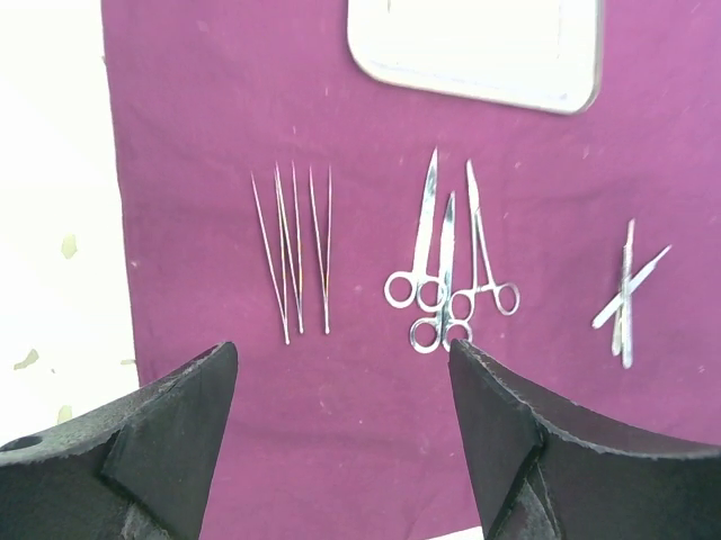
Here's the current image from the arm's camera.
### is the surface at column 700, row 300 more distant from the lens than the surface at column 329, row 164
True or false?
true

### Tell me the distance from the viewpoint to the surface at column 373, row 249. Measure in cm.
approximately 36.9cm

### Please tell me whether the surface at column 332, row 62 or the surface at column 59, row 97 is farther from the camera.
the surface at column 332, row 62

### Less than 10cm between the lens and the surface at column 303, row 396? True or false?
false

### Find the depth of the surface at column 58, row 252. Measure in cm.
approximately 30.3cm

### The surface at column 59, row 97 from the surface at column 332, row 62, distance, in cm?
approximately 20.0cm

